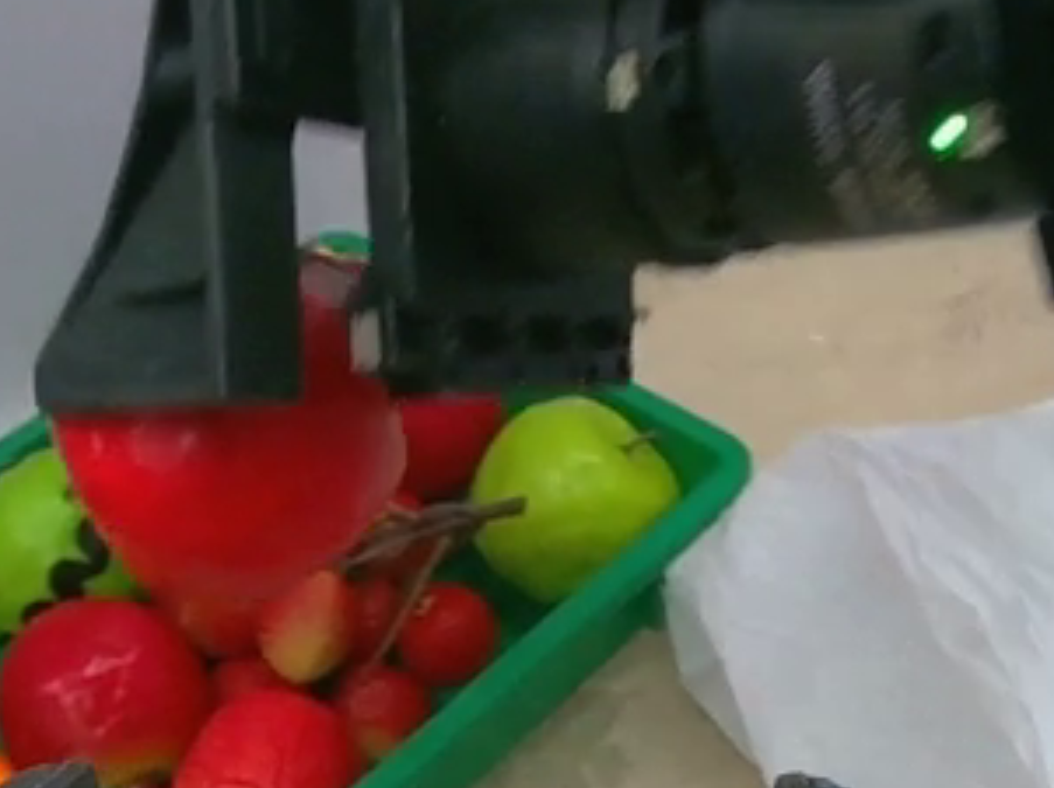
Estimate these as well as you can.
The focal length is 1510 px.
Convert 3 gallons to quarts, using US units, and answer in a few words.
12 quarts

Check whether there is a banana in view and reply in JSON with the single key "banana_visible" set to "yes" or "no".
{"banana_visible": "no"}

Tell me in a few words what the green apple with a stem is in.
in a green tray

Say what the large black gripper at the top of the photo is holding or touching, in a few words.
a shiny red rounded object

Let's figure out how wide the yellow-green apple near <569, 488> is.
0.077 m

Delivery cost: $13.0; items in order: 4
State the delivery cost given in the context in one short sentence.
The delivery cost is $13.0.

